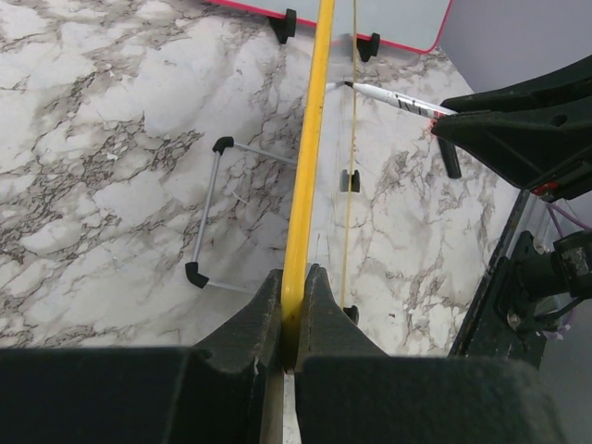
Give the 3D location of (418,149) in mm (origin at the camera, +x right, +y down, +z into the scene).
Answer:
(184, -109, 593)

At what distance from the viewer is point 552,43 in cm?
67.0

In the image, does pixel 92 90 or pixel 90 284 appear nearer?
pixel 90 284

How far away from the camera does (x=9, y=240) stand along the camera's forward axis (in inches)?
11.50

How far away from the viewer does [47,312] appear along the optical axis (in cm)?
28.9

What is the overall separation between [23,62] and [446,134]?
34.5 centimetres

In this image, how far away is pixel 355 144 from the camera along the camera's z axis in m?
0.521

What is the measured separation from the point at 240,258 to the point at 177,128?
14.1 cm

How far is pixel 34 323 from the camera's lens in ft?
0.928

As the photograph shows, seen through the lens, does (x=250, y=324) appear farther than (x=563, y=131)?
No

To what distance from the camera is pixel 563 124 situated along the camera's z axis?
0.739 ft

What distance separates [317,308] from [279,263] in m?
0.301

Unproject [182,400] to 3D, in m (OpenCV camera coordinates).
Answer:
(-0.009, 0.015, 0.033)

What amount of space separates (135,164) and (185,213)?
6.0 cm

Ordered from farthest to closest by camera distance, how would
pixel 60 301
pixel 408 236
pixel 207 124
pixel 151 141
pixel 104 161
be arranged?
pixel 408 236
pixel 207 124
pixel 151 141
pixel 104 161
pixel 60 301

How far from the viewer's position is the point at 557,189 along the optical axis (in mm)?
265

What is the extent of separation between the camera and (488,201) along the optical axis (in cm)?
64.6

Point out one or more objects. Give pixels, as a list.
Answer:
- wire stand (206, 213)
